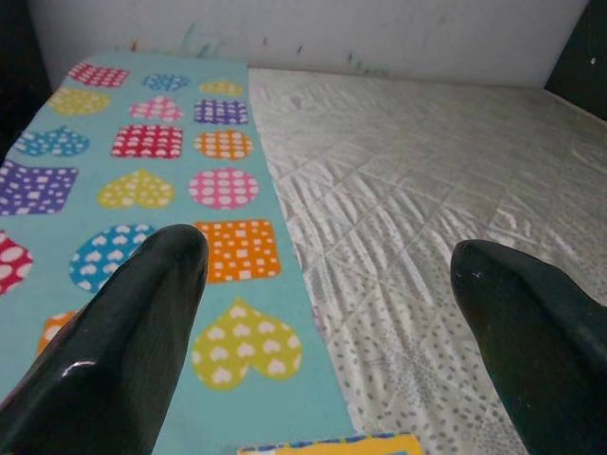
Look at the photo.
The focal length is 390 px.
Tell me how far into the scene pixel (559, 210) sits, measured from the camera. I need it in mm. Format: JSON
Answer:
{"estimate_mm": 814}
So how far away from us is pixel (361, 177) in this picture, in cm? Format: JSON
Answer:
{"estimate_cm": 80.6}
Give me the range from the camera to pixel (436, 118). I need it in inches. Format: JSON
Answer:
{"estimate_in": 45.3}
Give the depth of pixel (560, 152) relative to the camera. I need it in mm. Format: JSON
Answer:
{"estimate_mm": 1086}
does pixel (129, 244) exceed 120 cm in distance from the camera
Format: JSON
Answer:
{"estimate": false}
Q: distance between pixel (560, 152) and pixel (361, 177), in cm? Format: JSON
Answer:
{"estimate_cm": 67.2}
